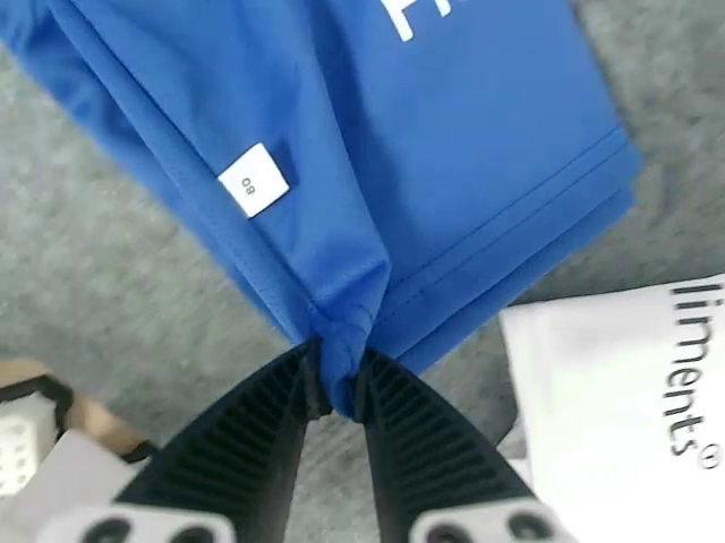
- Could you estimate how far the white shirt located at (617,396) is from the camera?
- 207 mm
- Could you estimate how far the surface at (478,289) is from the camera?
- 175 mm
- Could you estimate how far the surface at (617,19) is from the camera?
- 172 mm
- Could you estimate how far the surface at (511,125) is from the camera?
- 166 mm
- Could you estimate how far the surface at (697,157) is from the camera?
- 191 mm
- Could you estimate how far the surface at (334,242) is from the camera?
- 155 mm
